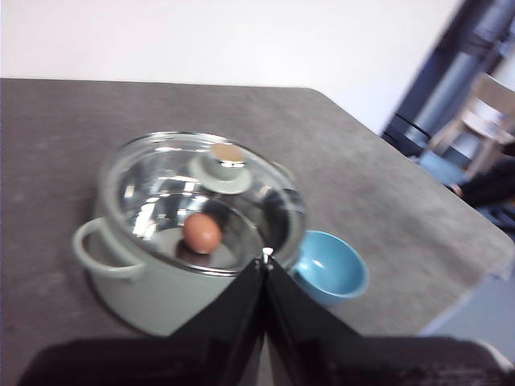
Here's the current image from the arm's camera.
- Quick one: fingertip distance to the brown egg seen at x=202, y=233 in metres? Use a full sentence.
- Right now, the brown egg seen at x=202, y=233 is 0.321 metres from the gripper tips.
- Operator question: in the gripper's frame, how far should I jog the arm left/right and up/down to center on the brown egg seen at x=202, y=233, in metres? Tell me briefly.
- You'd move 0.074 metres to the left and 0.129 metres down.
